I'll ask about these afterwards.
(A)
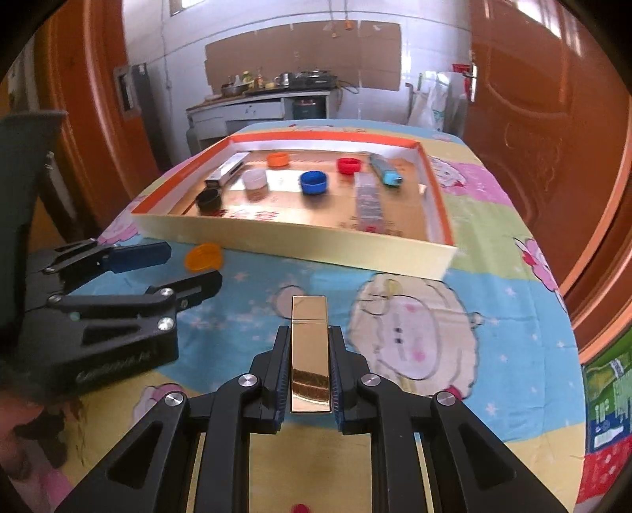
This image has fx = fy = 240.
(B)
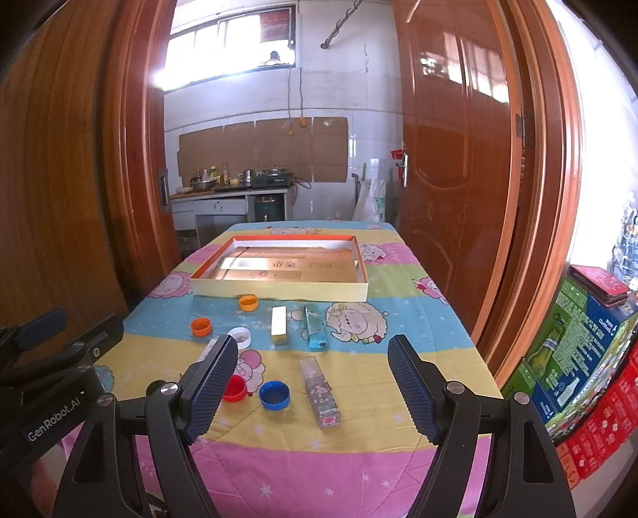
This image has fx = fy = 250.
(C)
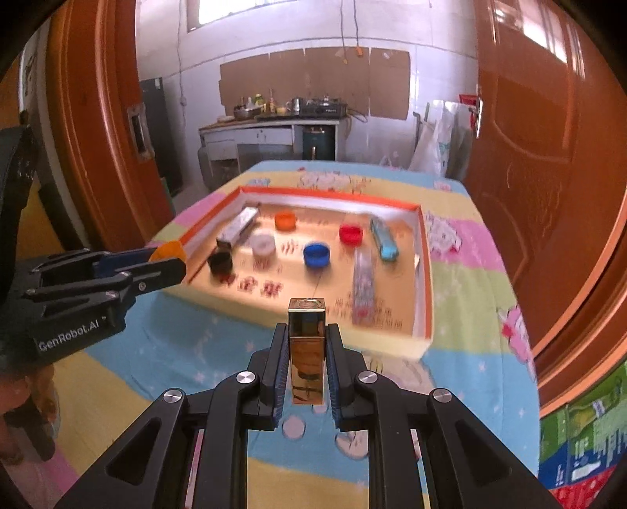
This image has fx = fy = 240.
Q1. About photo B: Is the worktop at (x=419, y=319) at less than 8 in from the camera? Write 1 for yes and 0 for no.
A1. 0

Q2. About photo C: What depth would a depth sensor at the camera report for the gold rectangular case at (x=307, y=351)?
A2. 4.4 in.

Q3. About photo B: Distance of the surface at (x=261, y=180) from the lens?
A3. 72.2 in.

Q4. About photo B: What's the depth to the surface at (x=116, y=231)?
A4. 14.3 in.

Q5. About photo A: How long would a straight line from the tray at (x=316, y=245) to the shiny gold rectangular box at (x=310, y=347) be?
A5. 3.2 in.

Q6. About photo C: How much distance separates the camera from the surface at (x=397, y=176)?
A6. 19.5 in.

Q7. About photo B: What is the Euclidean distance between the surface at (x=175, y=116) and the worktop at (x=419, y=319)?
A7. 116.5 in.

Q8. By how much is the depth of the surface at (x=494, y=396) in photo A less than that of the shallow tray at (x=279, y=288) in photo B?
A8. 11.1 in.

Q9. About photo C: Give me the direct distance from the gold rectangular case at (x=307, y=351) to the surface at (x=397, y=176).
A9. 19.6 in.

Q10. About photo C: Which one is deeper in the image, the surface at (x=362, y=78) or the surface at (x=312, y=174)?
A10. The surface at (x=362, y=78).

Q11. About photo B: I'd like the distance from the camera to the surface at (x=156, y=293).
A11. 15.6 in.

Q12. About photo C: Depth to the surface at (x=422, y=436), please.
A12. 2.4 in.

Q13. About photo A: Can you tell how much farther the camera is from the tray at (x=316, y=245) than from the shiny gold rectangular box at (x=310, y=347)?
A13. 2.4 in.

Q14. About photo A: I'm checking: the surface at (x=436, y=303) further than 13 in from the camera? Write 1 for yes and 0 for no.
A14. 0

